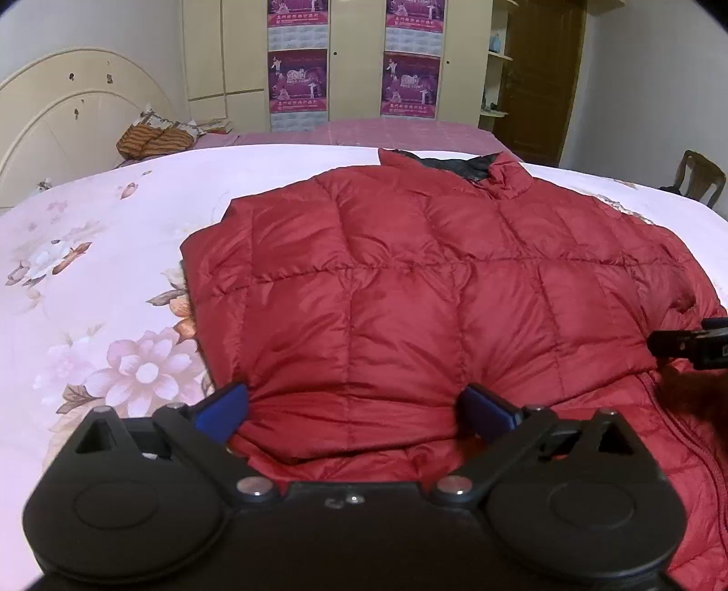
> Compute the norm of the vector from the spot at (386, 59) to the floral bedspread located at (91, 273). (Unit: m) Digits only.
2.20
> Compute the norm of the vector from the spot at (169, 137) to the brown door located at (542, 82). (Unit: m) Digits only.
2.84
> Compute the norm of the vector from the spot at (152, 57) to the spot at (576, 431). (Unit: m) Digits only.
2.06
